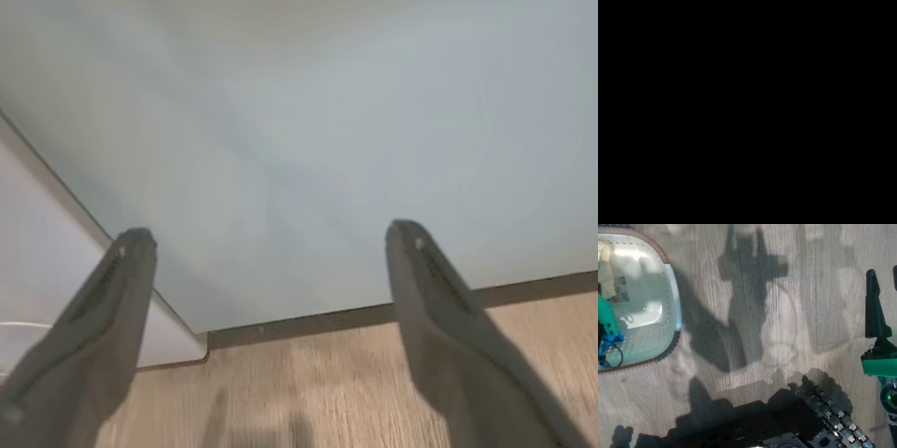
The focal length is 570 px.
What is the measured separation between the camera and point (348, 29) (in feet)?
0.598

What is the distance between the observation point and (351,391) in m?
0.428

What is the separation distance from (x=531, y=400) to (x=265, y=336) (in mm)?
395

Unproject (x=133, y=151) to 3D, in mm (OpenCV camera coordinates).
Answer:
(-67, -29, 224)

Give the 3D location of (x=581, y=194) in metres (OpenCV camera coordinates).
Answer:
(0.140, -0.015, 0.281)

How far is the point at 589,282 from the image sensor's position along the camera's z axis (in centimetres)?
43.4

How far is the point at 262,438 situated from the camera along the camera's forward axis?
424 millimetres

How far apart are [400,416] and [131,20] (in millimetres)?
340

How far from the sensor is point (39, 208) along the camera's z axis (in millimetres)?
253

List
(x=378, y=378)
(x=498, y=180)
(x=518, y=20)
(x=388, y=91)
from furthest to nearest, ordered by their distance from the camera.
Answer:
(x=378, y=378)
(x=498, y=180)
(x=388, y=91)
(x=518, y=20)

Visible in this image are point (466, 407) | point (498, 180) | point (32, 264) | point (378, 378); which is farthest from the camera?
point (378, 378)

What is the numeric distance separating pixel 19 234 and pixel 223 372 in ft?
0.751

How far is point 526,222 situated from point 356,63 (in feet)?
0.506

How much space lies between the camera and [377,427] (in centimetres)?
41.4

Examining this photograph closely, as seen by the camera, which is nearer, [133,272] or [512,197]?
[133,272]

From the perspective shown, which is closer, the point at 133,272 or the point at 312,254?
the point at 133,272

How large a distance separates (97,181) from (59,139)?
30 mm

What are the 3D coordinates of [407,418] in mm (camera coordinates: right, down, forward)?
(77, 138, 413)

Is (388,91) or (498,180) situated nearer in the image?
(388,91)

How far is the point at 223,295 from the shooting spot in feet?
1.103

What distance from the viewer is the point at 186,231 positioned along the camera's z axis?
27.8 centimetres

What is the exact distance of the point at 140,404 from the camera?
45.5 centimetres

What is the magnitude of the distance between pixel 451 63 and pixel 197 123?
97 mm
